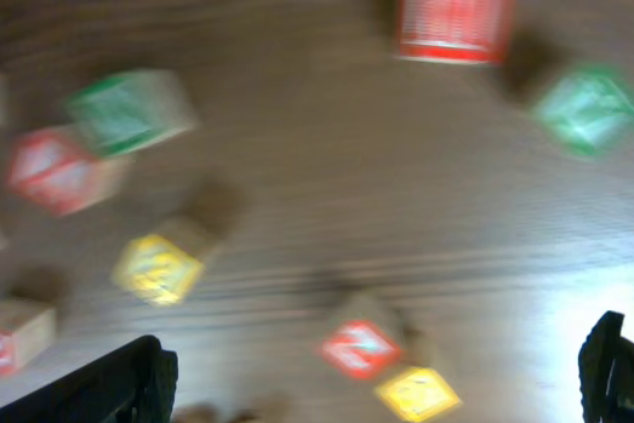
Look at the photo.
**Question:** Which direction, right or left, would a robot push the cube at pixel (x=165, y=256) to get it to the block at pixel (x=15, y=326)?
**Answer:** Left

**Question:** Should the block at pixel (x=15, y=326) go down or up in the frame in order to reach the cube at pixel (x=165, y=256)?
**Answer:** Up

